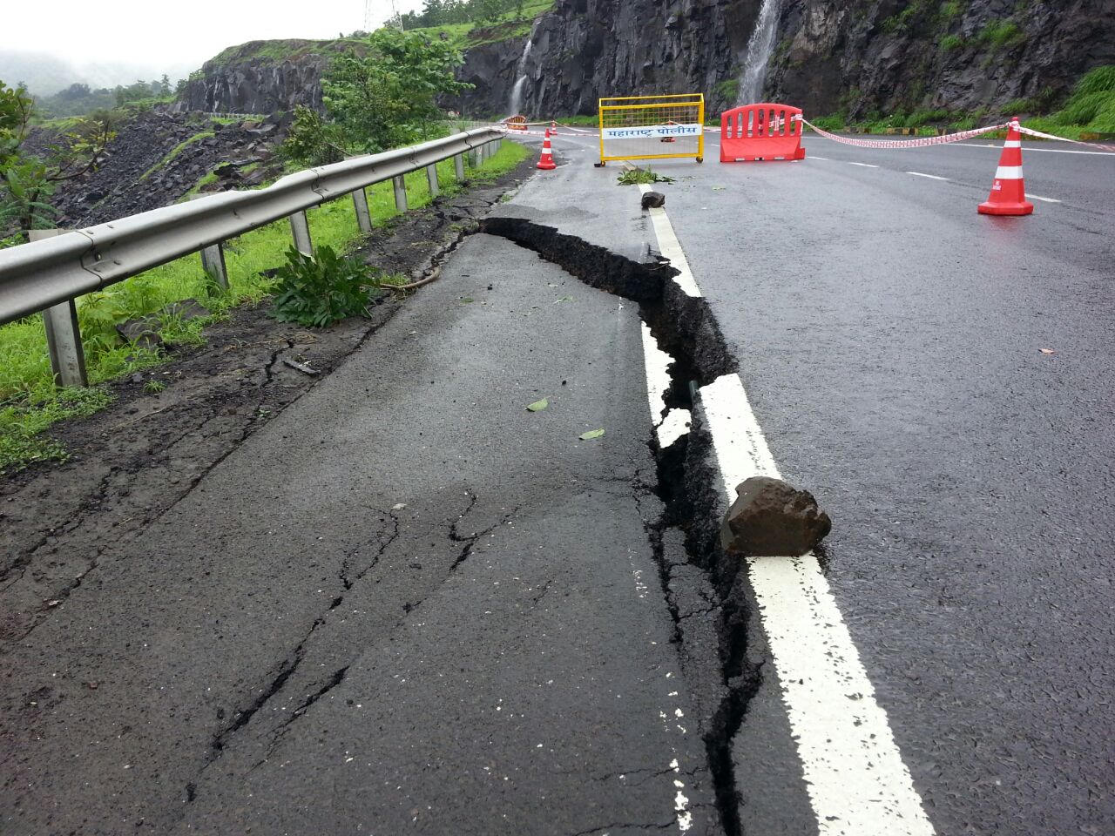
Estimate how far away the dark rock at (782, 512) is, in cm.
253.9
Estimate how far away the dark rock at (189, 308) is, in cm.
557.4
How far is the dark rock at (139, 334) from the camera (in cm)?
511.7
